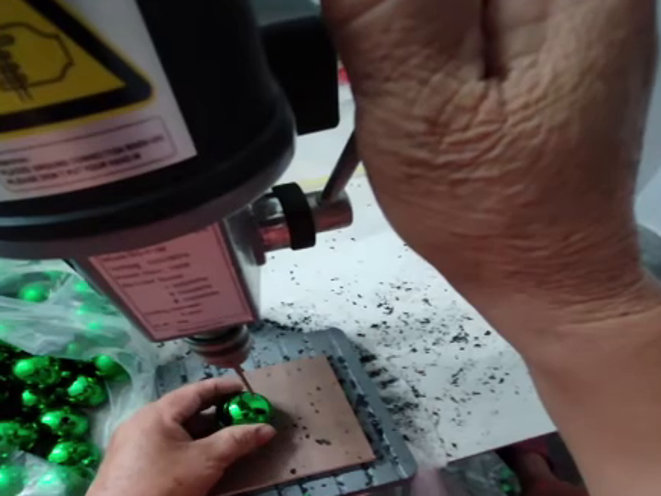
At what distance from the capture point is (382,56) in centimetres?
9.9

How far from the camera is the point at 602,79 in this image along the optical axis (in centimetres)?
10.2

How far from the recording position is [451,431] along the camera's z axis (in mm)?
310

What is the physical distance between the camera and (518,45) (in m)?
0.10

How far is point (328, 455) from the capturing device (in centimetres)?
26.5

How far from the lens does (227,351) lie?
198 mm

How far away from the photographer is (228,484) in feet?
0.83

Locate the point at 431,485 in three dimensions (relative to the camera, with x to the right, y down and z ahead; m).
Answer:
(0.071, 0.210, 0.280)

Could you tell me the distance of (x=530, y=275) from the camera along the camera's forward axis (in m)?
0.11

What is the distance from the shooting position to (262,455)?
0.27 m

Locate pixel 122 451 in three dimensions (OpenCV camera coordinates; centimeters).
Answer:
(-10.9, 13.6, 21.2)

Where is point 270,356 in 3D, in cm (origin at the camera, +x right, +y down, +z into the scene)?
(-4.6, 10.9, 35.2)
